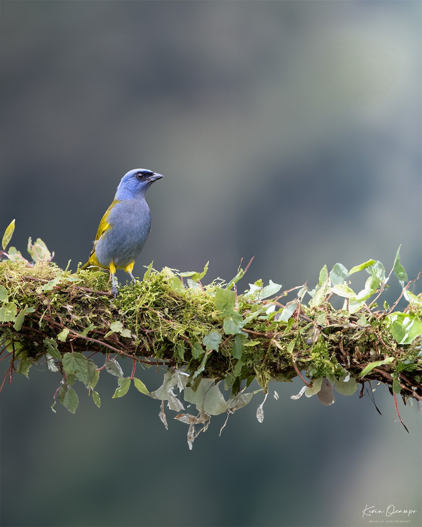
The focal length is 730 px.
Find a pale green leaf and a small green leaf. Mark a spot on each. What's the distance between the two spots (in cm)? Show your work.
Pale green leaf: at (400, 268), depth ≈ 86.4 cm
Small green leaf: at (321, 289), depth ≈ 88.2 cm
Difference in the image plane ≈ 9.4 cm
Depth difference = 88.2 - 86.4 = 1.8 cm
Total distance = √(difference in the image plane² + depth difference²) = √(9.4² + 1.8²) = 9.6 cm
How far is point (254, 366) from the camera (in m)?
0.87
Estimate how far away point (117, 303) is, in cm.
89.6
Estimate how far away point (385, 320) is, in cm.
85.8
